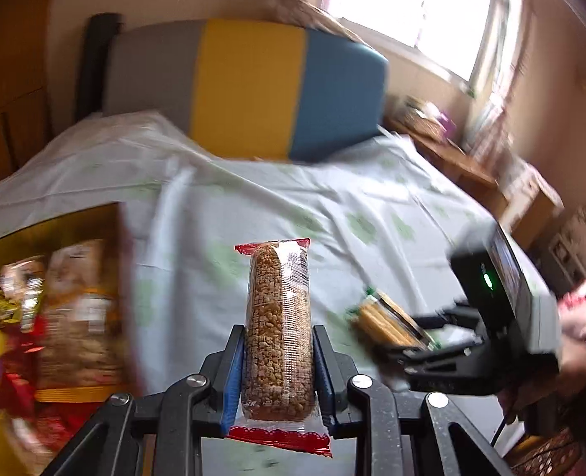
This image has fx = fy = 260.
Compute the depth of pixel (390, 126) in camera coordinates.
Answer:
about 1170 millimetres
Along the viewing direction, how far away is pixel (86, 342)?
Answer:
about 128 millimetres
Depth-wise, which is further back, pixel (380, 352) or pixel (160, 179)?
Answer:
pixel (160, 179)
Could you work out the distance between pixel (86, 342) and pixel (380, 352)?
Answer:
about 259 millimetres
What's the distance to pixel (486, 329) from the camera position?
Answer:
about 129 millimetres
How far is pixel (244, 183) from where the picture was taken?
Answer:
about 383 millimetres
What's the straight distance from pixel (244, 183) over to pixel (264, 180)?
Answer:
about 47 millimetres
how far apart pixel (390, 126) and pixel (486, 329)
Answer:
about 1275 millimetres
